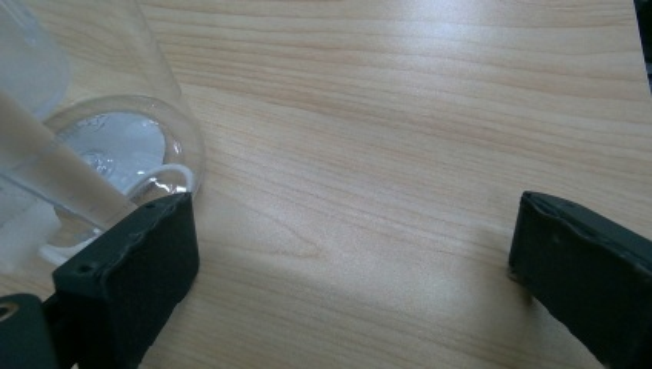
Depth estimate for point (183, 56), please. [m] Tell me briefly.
The estimated depth of point (183, 56) from the camera is 0.140 metres.
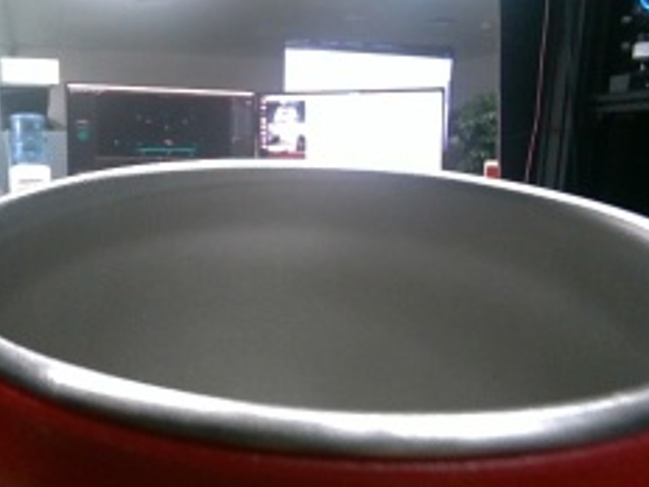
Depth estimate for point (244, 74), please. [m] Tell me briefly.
The estimated depth of point (244, 74) from the camera is 4.979 metres.
